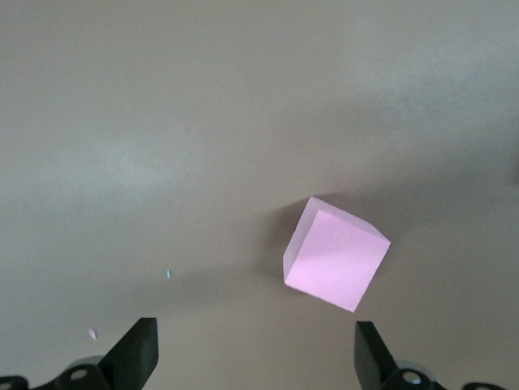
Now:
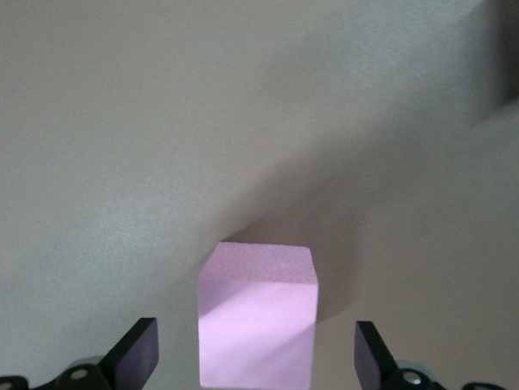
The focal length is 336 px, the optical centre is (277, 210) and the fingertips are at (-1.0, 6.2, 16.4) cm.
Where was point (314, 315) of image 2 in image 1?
[379, 262]
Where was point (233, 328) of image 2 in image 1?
[323, 252]
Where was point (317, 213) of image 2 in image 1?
[382, 205]
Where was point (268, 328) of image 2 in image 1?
[346, 260]
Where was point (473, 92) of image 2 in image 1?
[517, 161]
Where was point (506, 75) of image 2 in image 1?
out of view
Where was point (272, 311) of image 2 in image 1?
[354, 250]
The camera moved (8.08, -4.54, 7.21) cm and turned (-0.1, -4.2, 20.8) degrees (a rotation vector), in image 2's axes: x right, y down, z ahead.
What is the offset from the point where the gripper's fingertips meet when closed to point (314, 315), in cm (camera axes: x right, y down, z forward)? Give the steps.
In image 1: (379, 262)
Lens distortion: small
Corrected for the turn = (379, 262) rotated by (0.1, 4.2, -20.8) degrees = (418, 218)
Shift in x = 418 - 314 = 104 px
Pixels from centre = 418 - 277 = 141 px
Depth = (focal length * move right - pixels from centre * move ahead) / shift = (336 * 8.08 - 141 * 7.21) / 104 = (2714.88 - 1016.61) / 104 = 1698.27 / 104 = 16.3 cm
Right of the camera = (x - centre x) * depth / focal length = (314 - 277) * 16.3 / 336 = 1.8 cm
Down from the camera = (y - centre y) * depth / focal length = (315 - 210) * 16.3 / 336 = 5.1 cm
From the fingertips = (right, down, depth) - fingertips = (1.8, 5.1, 16.3) - (-1.0, 6.2, 16.4) = (2.8, -1.1, -0.1) cm
Would closing now pinch that exact spot? maybe
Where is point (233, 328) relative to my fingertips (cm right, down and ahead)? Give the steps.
In image 1: (323, 252)
Lens distortion: small
Corrected for the turn = (323, 252) rotated by (0.1, 4.2, -20.8) degrees = (360, 228)
Shift in x = 360 - 233 = 127 px
Pixels from centre = 360 - 277 = 83 px
Depth = (focal length * move right - pixels from centre * move ahead) / shift = (336 * 8.08 - 83 * 7.21) / 127 = (2714.88 - 598.43) / 127 = 2116.45 / 127 = 16.7 cm
Right of the camera = (x - centre x) * depth / focal length = (233 - 277) * 16.7 / 336 = -2.2 cm
Down from the camera = (y - centre y) * depth / focal length = (328 - 210) * 16.7 / 336 = 5.9 cm
From the fingertips = (right, down, depth) - fingertips = (-2.2, 5.9, 16.7) - (-1.0, 6.2, 16.4) = (-1.2, -0.3, 0.3) cm
Would closing now pinch that exact spot? yes
